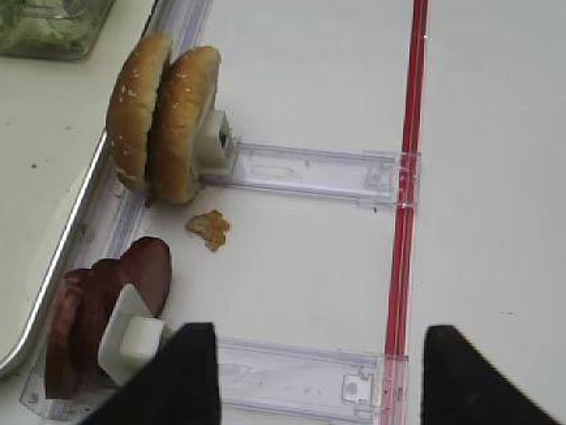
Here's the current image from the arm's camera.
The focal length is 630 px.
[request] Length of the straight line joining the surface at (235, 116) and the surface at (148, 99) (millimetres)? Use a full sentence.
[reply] A string stretched from the surface at (235, 116) to the surface at (148, 99) would measure 113 millimetres.
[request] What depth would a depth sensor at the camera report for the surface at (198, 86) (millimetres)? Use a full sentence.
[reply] The surface at (198, 86) has a depth from the camera of 338 millimetres.
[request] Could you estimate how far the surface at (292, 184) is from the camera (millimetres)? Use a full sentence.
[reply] As far as I can tell, the surface at (292, 184) is 392 millimetres from the camera.
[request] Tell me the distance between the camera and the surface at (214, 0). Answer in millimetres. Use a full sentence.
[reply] The z-distance from the camera to the surface at (214, 0) is 483 millimetres.
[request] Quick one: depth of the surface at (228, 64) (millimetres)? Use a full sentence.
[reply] The distance from the camera to the surface at (228, 64) is 448 millimetres.
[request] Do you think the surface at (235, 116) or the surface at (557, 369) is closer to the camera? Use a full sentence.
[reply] Measured from the camera, the closer of the surface at (235, 116) and the surface at (557, 369) is the surface at (557, 369).
